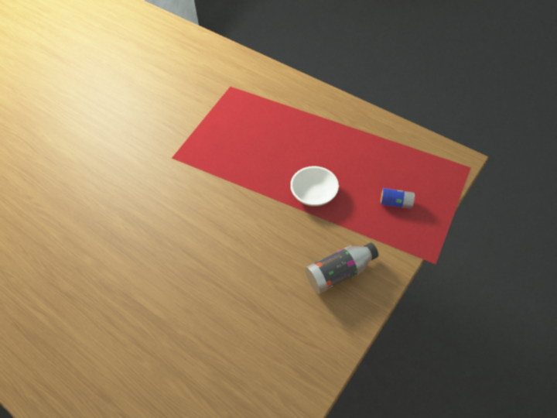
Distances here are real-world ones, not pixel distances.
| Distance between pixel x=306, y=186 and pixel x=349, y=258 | 0.21 m |
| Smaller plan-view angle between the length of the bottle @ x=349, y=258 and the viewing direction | 65° |
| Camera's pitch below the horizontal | 56° |
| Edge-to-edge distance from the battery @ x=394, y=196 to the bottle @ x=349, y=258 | 0.10 m |
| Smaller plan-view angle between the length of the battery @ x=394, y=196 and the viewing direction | 75° |
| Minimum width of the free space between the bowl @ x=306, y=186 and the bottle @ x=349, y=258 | 0.11 m |
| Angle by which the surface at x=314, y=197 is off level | 0° |
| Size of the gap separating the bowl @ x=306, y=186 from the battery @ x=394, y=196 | 0.09 m |
